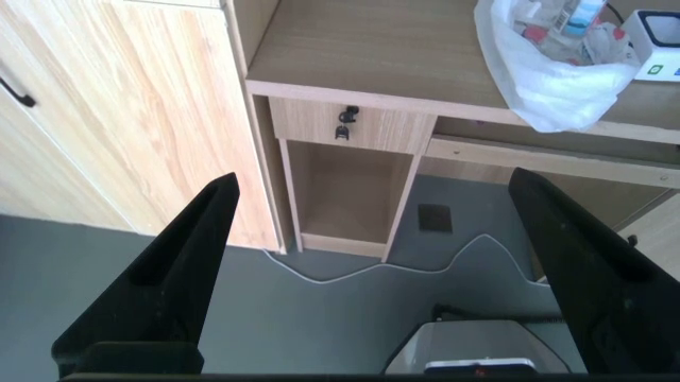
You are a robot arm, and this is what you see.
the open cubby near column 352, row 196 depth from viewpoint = 114.5 cm.
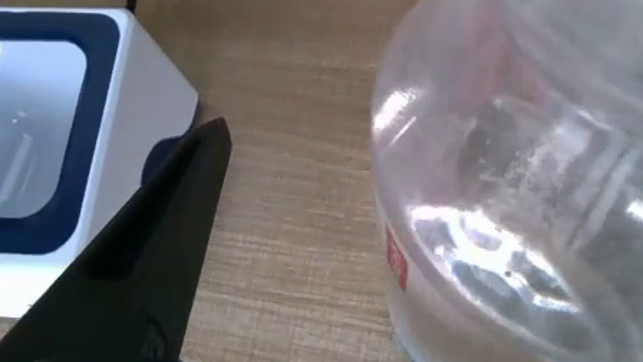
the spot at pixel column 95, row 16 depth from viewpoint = 18.9 cm.
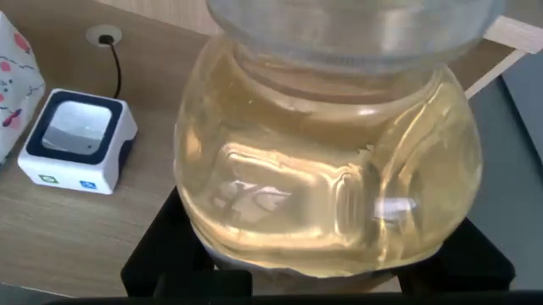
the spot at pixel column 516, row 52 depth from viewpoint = 32.8 cm.
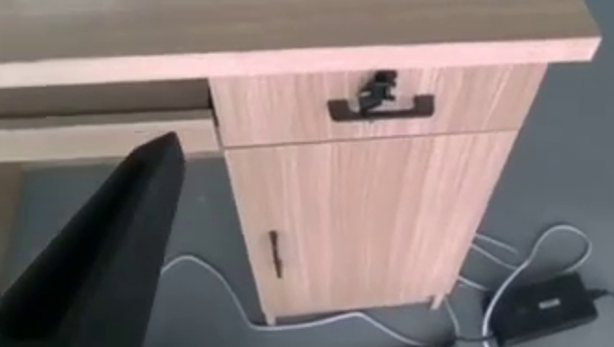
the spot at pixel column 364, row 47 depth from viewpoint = 52.1 cm.
